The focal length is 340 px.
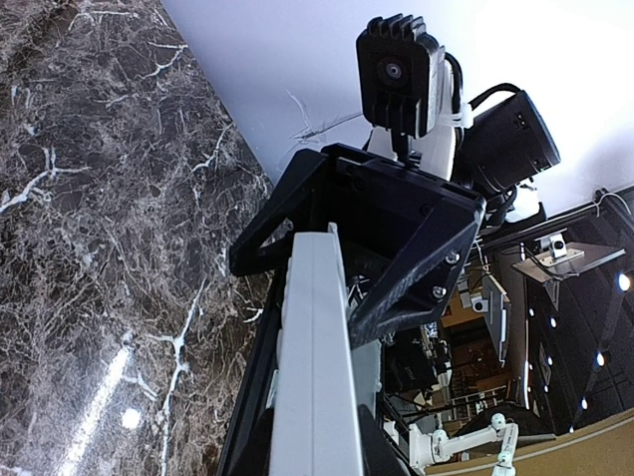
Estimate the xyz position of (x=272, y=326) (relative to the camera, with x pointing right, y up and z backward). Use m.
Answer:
(-0.069, -0.138, -0.518)

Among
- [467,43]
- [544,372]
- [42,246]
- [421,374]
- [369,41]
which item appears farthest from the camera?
[544,372]

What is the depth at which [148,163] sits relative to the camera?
37.2cm

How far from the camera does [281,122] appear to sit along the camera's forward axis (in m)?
0.676

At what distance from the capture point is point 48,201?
0.775 ft

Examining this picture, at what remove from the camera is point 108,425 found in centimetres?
22.2

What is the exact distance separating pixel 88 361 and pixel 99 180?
18.0 cm

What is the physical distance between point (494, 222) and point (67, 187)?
40.2 centimetres

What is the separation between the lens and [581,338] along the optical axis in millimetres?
3755

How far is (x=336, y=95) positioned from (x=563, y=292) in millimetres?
5445

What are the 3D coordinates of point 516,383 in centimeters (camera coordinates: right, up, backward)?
(340.9, -246.0, -477.7)

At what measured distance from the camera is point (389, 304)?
0.131m

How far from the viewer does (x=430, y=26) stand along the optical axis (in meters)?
0.519

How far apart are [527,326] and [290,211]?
6.575m

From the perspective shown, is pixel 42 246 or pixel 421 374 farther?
pixel 421 374

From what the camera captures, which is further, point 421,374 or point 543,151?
point 421,374

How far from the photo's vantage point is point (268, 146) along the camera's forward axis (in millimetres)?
710

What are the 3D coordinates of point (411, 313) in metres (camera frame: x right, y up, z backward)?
(0.045, -0.036, -0.158)

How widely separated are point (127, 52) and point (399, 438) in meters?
1.120

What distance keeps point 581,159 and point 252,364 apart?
2.661ft

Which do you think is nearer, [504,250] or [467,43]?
[467,43]

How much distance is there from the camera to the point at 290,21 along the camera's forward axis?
0.549m

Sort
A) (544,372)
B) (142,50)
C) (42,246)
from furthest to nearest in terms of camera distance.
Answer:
(544,372)
(142,50)
(42,246)
